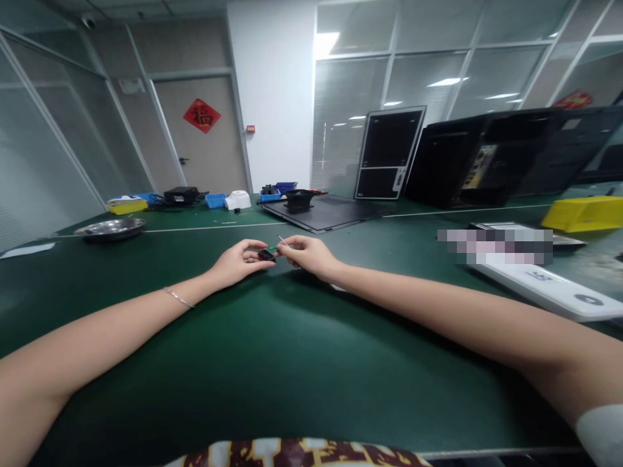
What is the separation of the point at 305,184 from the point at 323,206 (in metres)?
2.16

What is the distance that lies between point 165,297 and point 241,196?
2.361 feet

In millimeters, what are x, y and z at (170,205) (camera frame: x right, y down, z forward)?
(-708, -188, 910)

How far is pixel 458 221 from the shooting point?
71.5 centimetres

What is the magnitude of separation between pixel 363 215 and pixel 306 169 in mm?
2280

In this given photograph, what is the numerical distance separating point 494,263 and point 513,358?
228 mm

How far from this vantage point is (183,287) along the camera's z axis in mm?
263

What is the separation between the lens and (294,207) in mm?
766

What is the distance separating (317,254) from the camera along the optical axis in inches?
13.24

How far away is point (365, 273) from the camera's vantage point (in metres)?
0.30

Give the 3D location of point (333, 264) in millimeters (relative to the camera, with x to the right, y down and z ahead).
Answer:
(31, 63, 318)

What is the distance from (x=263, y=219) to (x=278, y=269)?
1.242ft

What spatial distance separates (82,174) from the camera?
1.57 meters

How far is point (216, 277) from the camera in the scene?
0.942 feet

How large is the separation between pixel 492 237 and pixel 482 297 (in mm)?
360

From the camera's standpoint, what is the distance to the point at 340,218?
720mm

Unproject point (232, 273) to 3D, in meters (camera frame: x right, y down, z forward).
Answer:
(-0.128, 0.085, 0.309)

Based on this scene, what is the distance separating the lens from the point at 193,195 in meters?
0.99

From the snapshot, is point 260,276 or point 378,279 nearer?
point 378,279
